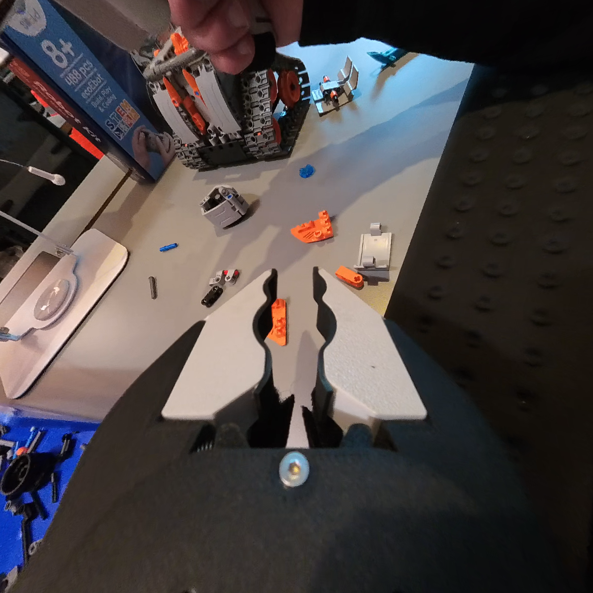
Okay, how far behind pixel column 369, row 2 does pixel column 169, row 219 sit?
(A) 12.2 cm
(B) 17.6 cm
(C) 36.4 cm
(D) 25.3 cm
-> (B) 17.6 cm
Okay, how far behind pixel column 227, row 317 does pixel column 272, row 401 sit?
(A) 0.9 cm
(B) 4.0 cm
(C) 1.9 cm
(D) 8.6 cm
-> (D) 8.6 cm
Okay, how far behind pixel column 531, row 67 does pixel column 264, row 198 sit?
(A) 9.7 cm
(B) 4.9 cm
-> (A) 9.7 cm
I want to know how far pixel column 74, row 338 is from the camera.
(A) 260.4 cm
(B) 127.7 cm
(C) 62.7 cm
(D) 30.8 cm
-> (D) 30.8 cm
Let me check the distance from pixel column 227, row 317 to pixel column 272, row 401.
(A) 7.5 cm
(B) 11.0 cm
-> (B) 11.0 cm
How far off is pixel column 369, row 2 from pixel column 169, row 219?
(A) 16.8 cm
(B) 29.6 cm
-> (B) 29.6 cm
